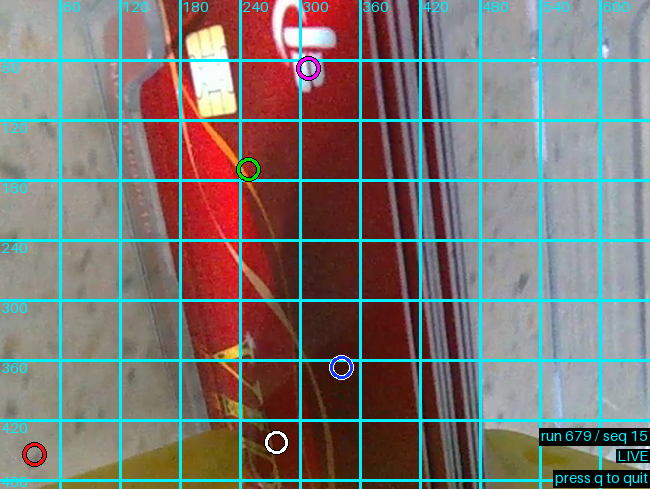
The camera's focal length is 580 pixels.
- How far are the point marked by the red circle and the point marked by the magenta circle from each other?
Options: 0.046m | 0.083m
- 0.083m
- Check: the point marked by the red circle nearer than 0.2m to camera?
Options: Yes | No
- Yes
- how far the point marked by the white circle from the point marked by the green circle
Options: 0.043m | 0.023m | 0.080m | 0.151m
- 0.043m
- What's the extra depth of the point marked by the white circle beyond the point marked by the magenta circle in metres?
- 0.026m
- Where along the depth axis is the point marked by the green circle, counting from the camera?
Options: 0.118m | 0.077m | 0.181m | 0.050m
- 0.077m
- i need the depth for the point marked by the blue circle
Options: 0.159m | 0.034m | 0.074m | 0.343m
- 0.074m
